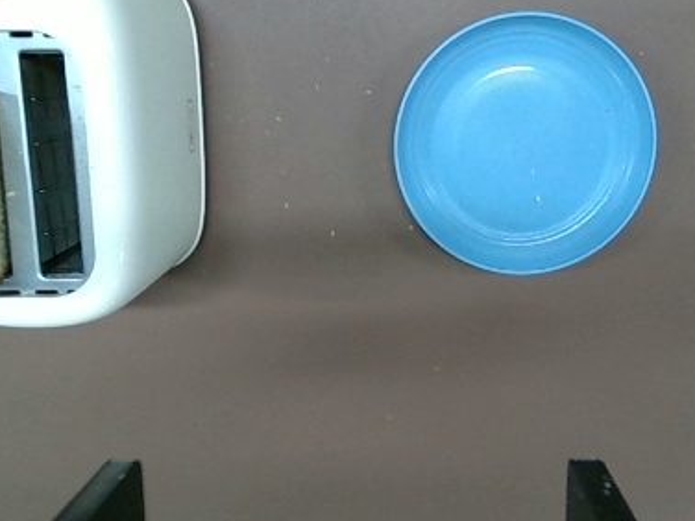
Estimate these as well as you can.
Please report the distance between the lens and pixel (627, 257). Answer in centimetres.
The camera is 56.4 centimetres from pixel (627, 257).
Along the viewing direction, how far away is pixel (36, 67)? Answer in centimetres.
About 40.8 centimetres.
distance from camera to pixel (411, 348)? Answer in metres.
Around 0.594 metres.
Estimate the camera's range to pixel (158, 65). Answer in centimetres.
About 44.8 centimetres.
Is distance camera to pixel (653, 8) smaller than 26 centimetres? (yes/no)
No
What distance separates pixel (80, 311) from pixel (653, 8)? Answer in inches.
It's about 17.8 inches.
